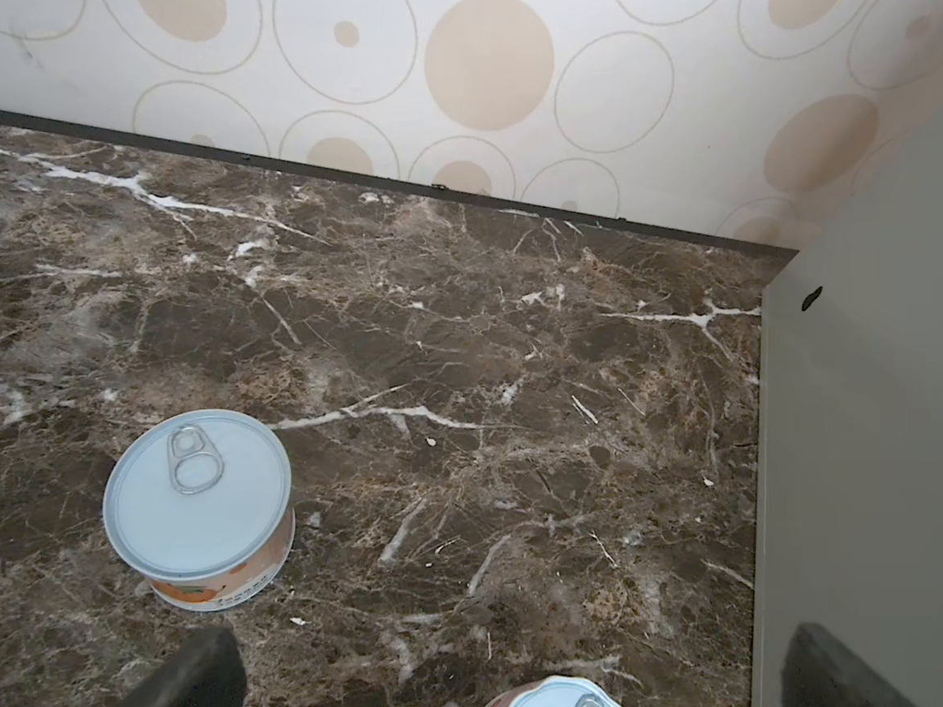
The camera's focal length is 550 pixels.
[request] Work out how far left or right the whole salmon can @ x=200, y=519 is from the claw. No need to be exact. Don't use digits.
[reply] Fourteen centimetres left
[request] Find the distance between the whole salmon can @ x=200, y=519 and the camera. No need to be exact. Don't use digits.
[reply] Twenty-four centimetres
